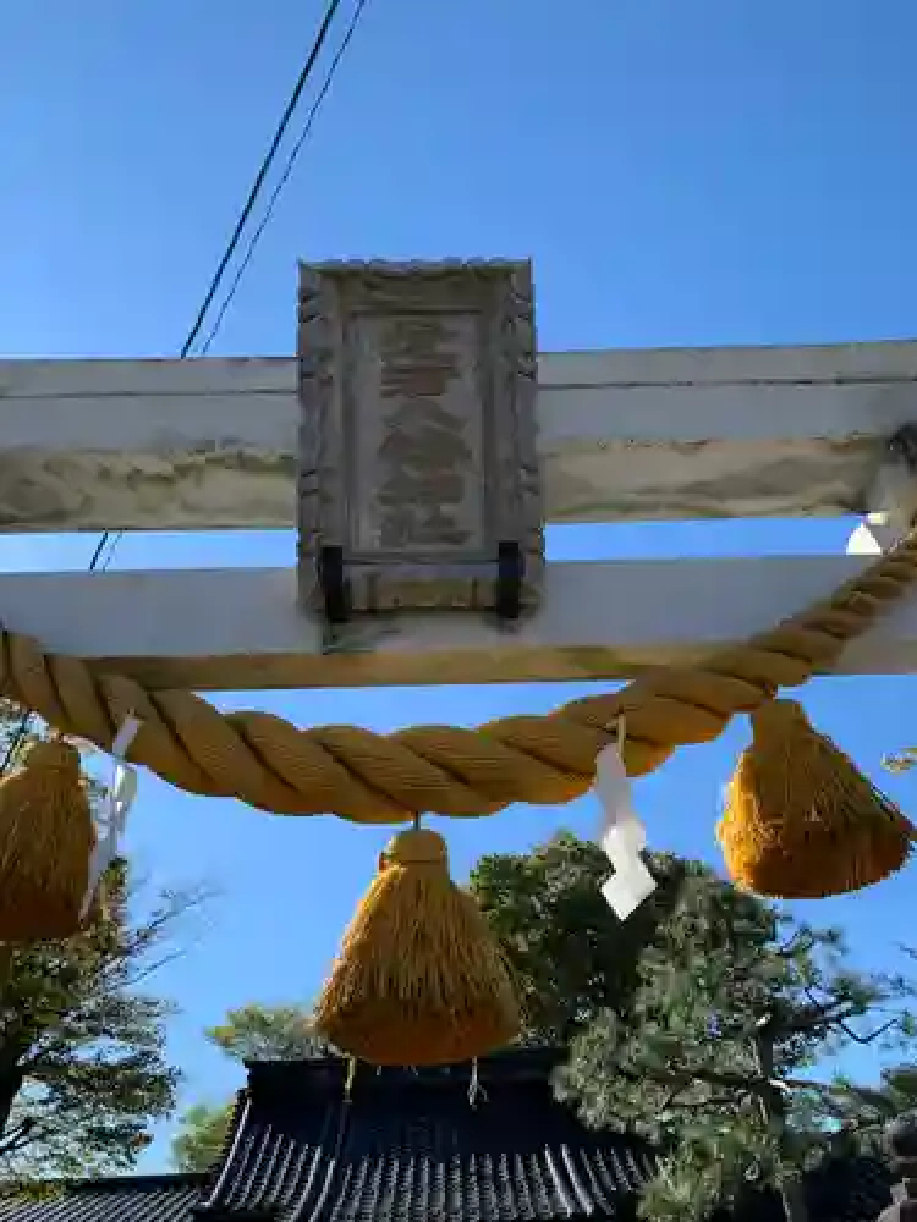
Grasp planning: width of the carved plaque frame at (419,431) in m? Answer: Roughly 0.51m.
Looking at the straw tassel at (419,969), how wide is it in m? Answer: Roughly 0.36m.
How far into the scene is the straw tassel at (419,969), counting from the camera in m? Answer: Roughly 4.46m.
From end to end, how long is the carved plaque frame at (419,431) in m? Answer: Roughly 0.76m.
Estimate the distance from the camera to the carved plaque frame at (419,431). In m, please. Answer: Roughly 4.71m.
